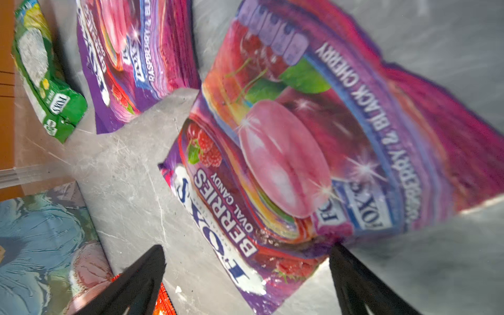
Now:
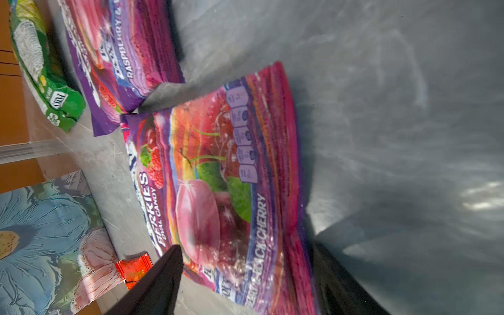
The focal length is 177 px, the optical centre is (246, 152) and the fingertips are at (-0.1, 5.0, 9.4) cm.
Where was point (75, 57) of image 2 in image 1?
[86, 58]
